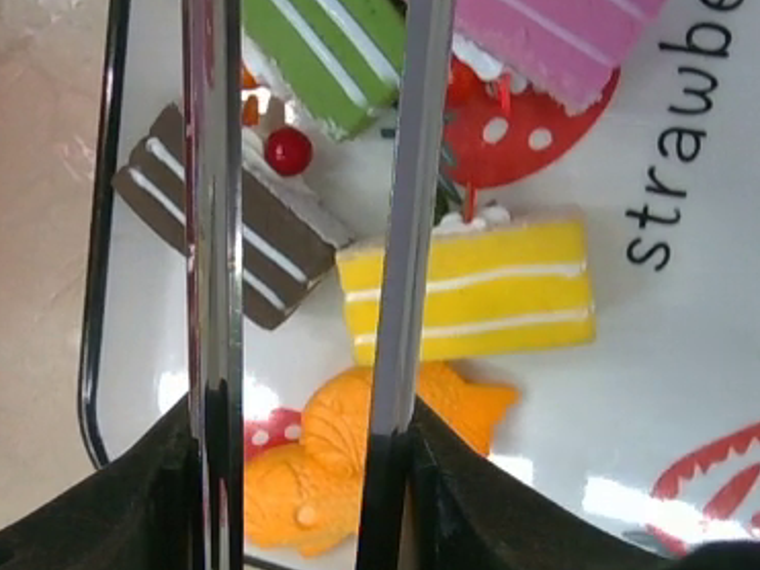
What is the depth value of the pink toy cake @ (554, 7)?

0.187 meters.

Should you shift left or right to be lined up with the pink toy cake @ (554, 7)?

Right.

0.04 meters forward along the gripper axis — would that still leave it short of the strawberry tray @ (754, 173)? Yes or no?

Yes.

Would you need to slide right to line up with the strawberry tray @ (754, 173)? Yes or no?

Yes.

